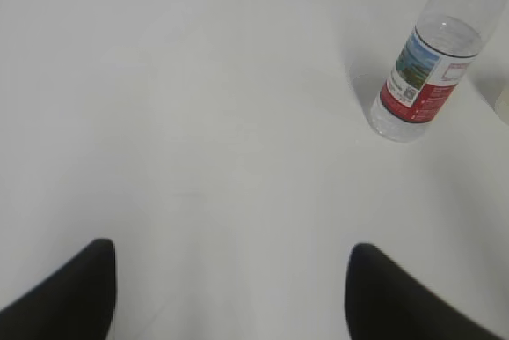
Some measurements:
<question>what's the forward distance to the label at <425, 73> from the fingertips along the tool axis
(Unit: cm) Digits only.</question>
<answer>29.0</answer>
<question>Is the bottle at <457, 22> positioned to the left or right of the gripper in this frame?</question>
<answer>right</answer>
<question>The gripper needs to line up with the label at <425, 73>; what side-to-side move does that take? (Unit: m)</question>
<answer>0.172 right</answer>
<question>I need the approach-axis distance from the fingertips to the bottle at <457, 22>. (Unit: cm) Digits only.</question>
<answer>26.5</answer>
